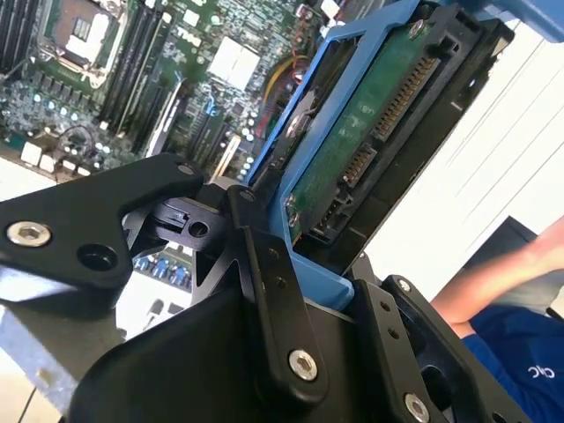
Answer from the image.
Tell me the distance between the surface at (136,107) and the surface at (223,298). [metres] About 0.405 metres.
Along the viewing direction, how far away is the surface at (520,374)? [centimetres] About 77.1 centimetres.
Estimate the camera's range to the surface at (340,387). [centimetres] About 7.6 centimetres.
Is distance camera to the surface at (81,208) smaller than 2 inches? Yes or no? No.
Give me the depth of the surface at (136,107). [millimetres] About 422 millimetres.
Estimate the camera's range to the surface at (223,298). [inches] About 3.2 inches.
